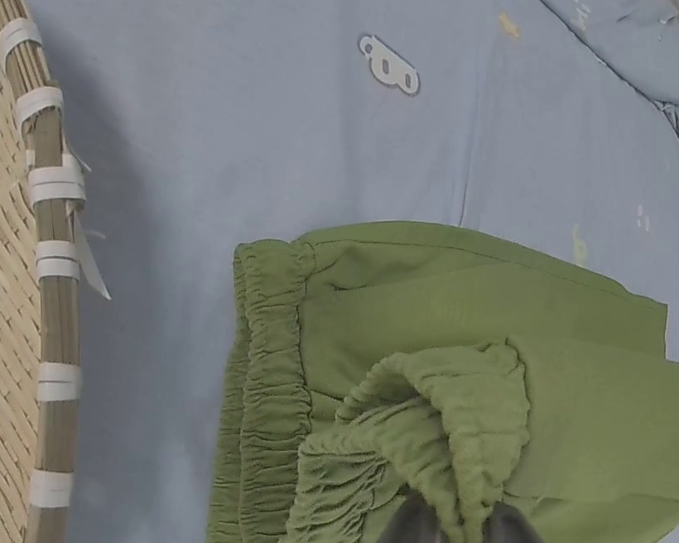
Looking at this photo, what's the depth of the spot at 262,21 (m)? Return JSON. -> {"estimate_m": 0.231}
What's the camera's distance to the spot at 535,65 (m)? Return JSON. -> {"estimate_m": 0.382}
Does the spot at 507,20 or the spot at 230,205 sit farther from the camera? Return JSON. -> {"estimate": "spot at 507,20"}
Which of these two is further from the camera: the spot at 647,20, the spot at 366,271? Return JSON. -> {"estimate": "spot at 647,20"}
What's the camera depth reading for the spot at 140,12 (m)? Return JSON. -> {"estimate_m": 0.196}
